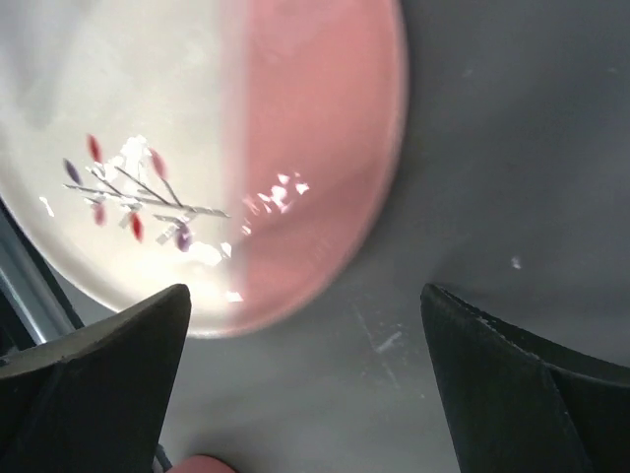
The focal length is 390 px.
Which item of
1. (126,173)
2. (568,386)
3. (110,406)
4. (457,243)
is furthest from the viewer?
(126,173)

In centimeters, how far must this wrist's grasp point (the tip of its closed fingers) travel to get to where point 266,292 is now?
2.6

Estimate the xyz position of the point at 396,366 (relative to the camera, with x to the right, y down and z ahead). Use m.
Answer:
(0.035, 0.054, 0.166)

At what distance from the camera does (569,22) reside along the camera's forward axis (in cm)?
11.3

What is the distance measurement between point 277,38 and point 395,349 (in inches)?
5.11

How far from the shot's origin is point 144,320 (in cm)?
10.8

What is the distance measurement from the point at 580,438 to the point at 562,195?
0.288 ft

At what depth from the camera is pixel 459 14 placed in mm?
121

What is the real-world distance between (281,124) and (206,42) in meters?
0.043

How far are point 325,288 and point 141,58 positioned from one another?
4.80 inches

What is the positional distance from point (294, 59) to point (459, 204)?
78 mm

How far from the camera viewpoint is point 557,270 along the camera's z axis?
0.133 m

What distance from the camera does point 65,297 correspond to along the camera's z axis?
0.789 ft

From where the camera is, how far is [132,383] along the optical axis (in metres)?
0.101

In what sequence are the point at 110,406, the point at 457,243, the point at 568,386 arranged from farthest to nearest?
the point at 457,243 > the point at 110,406 > the point at 568,386

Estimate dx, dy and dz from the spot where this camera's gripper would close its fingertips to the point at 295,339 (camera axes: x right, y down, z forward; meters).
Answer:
(-0.005, 0.026, 0.030)

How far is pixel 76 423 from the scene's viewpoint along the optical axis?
0.252 feet

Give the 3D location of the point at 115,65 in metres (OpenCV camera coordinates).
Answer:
(-0.084, -0.074, 0.162)

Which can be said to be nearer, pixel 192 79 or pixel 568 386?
pixel 568 386

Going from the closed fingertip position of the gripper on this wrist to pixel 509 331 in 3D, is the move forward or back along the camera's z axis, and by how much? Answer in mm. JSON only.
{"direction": "back", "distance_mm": 52}

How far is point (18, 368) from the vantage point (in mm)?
73

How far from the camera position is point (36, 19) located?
16.8 cm

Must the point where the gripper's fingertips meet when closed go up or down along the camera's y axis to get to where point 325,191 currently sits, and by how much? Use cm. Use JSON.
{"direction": "up", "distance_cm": 3.8}

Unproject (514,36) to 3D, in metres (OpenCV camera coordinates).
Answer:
(0.062, -0.063, 0.118)

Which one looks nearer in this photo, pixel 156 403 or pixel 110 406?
pixel 110 406

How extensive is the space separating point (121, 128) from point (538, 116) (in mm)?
165
